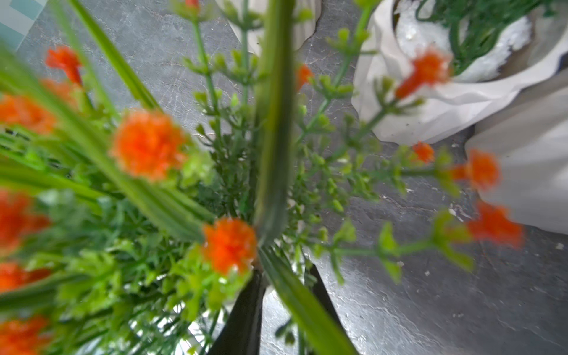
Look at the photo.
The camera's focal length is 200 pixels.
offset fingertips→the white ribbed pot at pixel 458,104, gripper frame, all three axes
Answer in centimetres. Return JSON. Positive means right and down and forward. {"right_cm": 8.8, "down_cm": -7.2, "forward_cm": 4.0}
